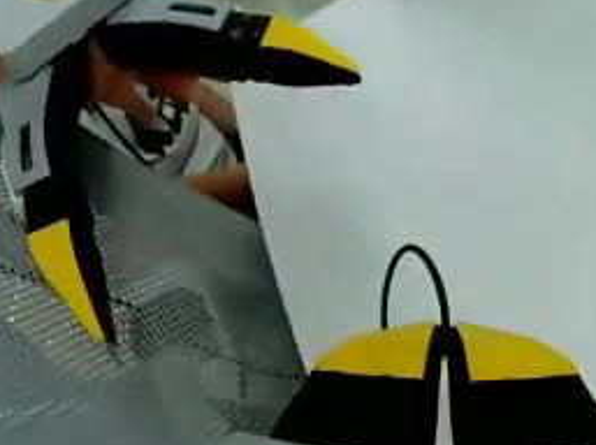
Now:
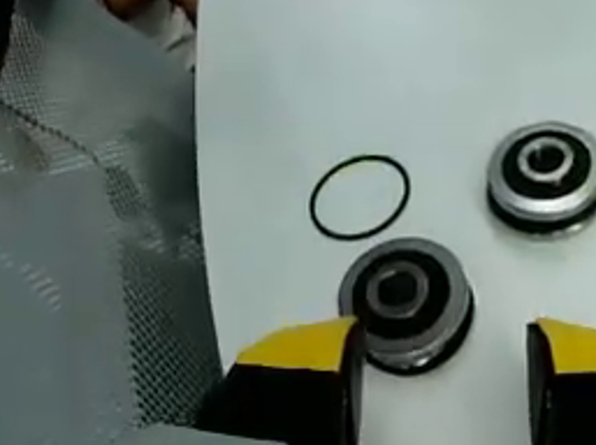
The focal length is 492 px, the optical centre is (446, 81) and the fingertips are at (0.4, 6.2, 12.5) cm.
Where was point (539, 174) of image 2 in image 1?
out of view
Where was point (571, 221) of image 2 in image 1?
out of view
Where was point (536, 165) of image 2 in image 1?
out of view
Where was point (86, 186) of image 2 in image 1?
[173, 378]
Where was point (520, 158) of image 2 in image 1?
out of view
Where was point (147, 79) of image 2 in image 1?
[206, 233]
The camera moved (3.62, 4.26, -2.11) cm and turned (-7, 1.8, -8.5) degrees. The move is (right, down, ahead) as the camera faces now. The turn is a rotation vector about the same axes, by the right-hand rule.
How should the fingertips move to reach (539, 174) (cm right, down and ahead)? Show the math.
In image 1: out of view, so can't triangulate
Estimated depth ≈ 16.0 cm
Right of the camera = (x - centre x) * depth / focal length = (539 - 446) * 16.0 / 492 = 3.0 cm
Down from the camera = (y - centre y) * depth / focal length = (174 - 81) * 16.0 / 492 = 3.0 cm
From the fingertips = (right, down, depth) - fingertips = (3.0, 3.0, 16.0) - (0.4, 6.2, 12.5) = (2.6, -3.2, 3.5) cm
Would the fingertips close on that exact spot? no
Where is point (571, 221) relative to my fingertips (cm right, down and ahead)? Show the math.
In image 1: out of view, so can't triangulate
Estimated depth ≈ 15.6 cm
Right of the camera ≈ 4.2 cm
Down from the camera ≈ 4.7 cm
From the fingertips = (right, down, depth) - fingertips = (4.2, 4.7, 15.6) - (0.4, 6.2, 12.5) = (3.8, -1.5, 3.1) cm
Would the fingertips close on that exact spot? no
